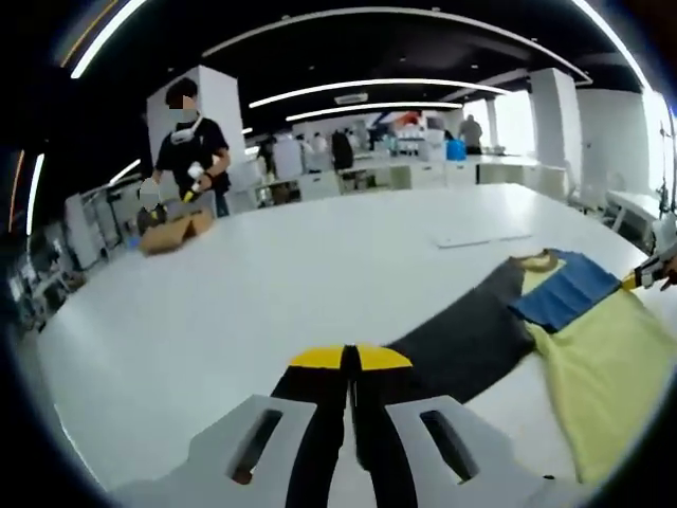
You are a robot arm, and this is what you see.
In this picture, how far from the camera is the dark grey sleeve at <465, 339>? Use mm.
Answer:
241 mm
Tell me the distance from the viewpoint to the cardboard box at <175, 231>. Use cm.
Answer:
71.3 cm
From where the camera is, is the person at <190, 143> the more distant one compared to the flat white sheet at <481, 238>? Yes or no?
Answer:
Yes
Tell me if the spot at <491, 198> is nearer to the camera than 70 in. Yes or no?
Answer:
Yes
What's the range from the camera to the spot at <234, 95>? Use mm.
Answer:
2130 mm
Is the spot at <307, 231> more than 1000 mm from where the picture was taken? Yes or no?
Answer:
No
